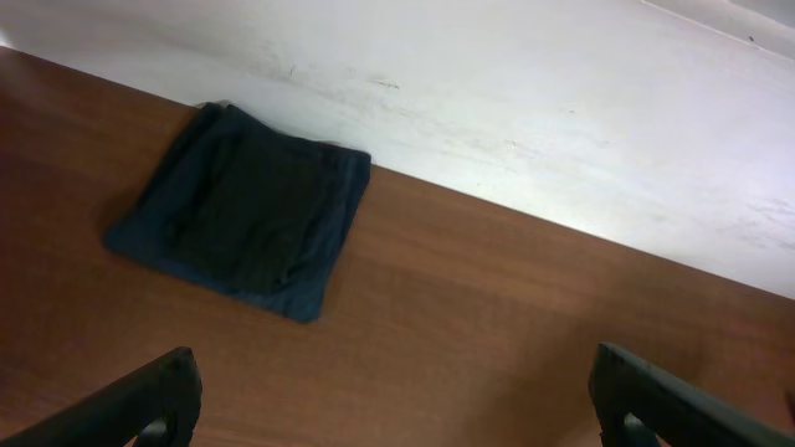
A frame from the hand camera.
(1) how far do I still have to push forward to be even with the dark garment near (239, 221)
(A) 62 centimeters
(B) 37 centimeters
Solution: (B)
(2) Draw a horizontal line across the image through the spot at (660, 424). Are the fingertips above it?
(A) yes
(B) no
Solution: (A)
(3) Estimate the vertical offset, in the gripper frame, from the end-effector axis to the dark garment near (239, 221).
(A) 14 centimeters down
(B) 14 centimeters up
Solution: (A)
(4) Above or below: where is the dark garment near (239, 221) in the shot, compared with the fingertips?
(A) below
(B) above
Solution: (B)
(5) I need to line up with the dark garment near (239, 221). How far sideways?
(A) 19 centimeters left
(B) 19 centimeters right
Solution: (A)
